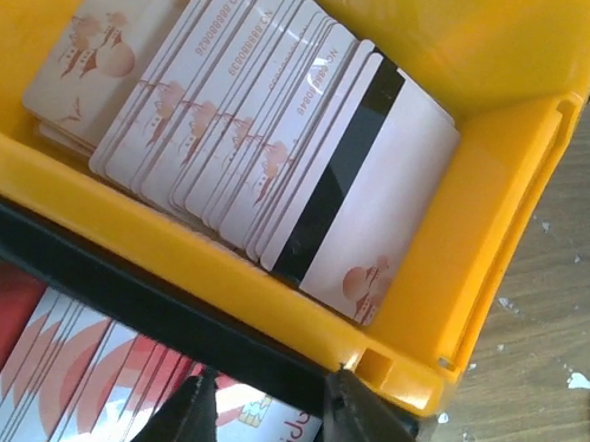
1. To reach the tray at (504, 245) from the image centre, should the gripper move towards or away from the image's left edge?
Away from.
2. If this photo were cropped to just its right half, would most of the tray at (504, 245) survive the crop?
Yes.
